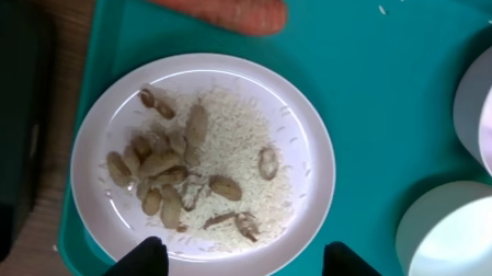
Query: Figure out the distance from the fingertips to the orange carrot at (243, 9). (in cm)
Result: 15.7
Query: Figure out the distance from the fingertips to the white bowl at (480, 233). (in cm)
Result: 29.8
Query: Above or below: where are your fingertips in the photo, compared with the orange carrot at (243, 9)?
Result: below
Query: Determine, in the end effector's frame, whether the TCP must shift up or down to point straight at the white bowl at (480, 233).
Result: down
